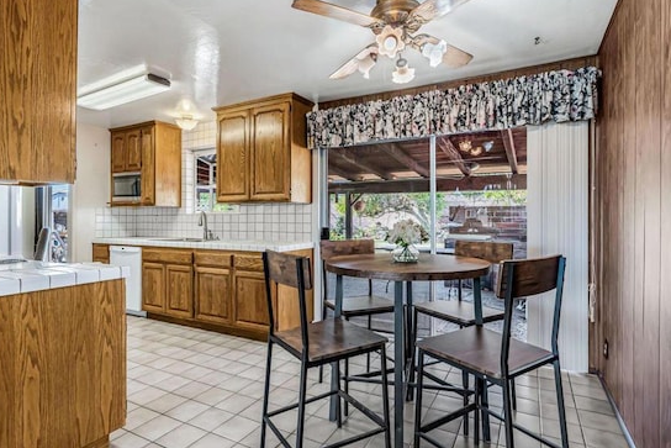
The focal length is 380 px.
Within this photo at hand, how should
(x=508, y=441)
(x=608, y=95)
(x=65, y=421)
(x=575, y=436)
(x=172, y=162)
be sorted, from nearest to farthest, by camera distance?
(x=508, y=441), (x=65, y=421), (x=575, y=436), (x=608, y=95), (x=172, y=162)

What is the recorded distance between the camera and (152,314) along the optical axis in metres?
4.36

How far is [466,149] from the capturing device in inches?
133

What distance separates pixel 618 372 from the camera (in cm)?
215

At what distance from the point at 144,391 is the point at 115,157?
3.50m

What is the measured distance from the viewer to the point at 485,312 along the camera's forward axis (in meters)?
2.28

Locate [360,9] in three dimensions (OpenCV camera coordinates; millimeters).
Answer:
(145, -1227, 2133)

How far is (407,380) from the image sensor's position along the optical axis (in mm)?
2345

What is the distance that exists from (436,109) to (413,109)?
0.19m

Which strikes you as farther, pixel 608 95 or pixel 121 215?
pixel 121 215

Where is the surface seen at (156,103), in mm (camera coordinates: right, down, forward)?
(-1878, -1268, 3946)

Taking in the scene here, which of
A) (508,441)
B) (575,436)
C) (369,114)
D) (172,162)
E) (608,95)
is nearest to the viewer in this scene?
(508,441)

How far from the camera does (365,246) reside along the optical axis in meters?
2.81

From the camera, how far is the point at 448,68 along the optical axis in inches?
118

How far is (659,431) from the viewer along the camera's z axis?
1.50 meters

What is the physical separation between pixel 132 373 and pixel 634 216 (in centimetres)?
338

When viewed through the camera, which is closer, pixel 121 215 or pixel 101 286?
pixel 101 286

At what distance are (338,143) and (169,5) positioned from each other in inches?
73.2

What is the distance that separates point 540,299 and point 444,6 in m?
2.30

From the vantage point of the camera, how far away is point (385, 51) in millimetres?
1903

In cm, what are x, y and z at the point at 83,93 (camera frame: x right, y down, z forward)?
(-233, -121, 348)

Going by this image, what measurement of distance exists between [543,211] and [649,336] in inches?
57.7

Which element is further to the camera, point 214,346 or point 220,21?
point 214,346
